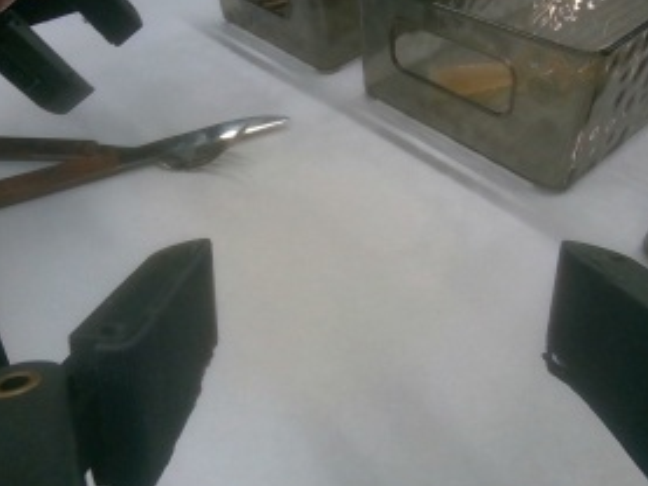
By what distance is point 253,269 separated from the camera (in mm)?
244

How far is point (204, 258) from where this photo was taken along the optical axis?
0.095m

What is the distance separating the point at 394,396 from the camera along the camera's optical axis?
0.632 feet

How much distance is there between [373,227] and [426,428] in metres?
0.104

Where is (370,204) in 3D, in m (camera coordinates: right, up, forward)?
(0.025, 0.020, 0.265)

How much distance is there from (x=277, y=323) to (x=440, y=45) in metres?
0.162

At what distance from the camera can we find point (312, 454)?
181 mm

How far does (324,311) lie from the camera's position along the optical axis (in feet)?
0.730

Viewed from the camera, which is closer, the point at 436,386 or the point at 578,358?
the point at 578,358

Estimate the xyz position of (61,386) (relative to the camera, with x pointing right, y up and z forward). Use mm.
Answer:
(-33, -18, 65)

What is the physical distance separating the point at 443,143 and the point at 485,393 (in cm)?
15.5

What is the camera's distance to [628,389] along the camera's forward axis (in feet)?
0.250

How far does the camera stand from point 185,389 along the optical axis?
8.7cm

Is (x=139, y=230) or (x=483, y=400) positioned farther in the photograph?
(x=139, y=230)

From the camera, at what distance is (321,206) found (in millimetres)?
268

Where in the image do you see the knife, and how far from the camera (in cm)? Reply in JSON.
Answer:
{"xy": [106, 164], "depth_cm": 30.6}

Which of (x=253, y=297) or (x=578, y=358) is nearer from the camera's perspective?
(x=578, y=358)

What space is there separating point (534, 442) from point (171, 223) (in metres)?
0.199
